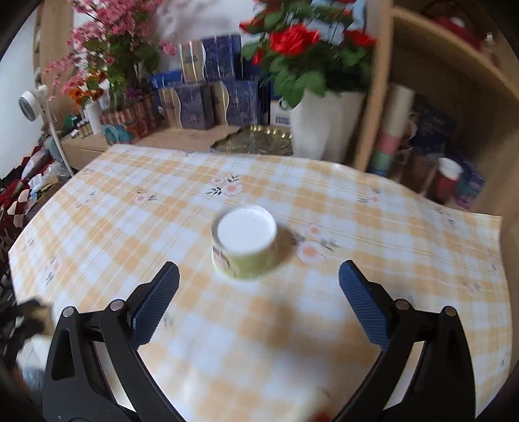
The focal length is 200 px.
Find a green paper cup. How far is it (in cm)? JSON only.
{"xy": [244, 233], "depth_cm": 21.1}
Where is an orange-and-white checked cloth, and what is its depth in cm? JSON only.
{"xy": [233, 351], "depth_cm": 16.2}
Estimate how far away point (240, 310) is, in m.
0.196
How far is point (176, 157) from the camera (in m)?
0.432
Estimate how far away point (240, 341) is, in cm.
17.0
